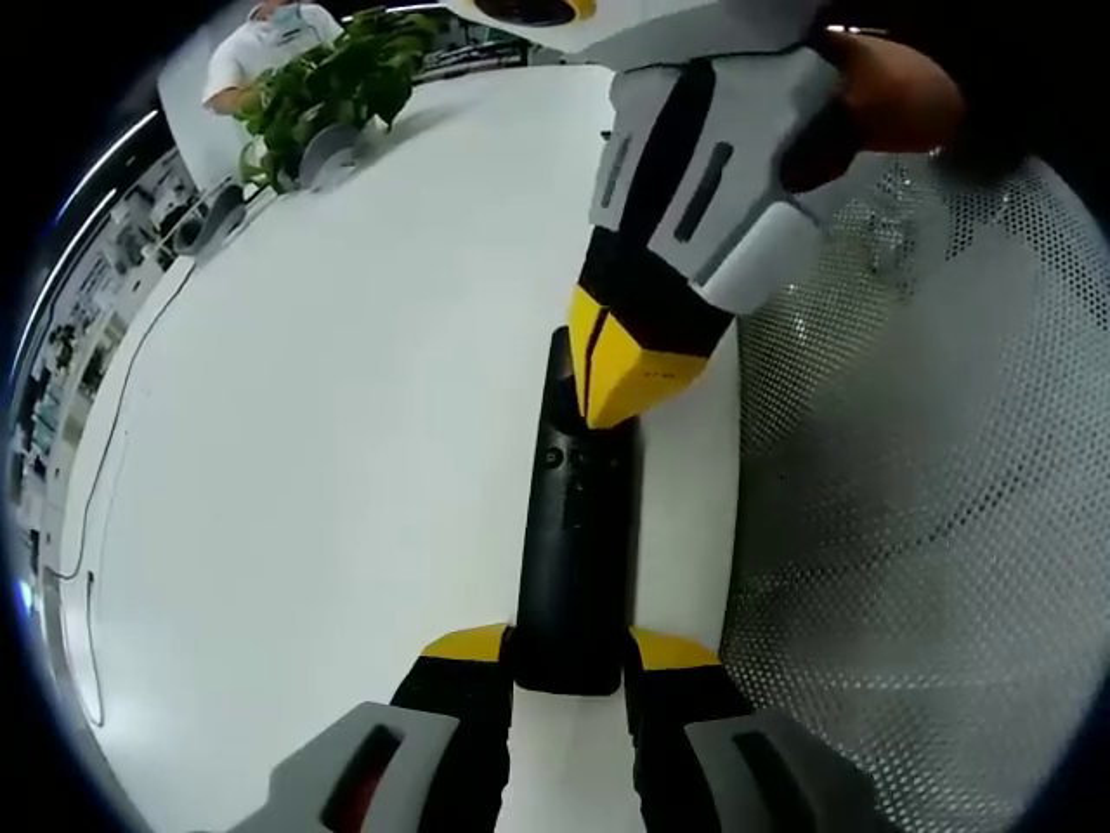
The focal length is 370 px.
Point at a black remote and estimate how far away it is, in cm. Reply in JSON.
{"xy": [573, 556], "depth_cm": 12.3}
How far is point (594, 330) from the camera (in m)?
0.107
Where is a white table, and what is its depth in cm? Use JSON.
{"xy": [347, 434], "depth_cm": 15.8}
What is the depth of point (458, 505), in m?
0.144
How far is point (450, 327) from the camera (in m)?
0.183
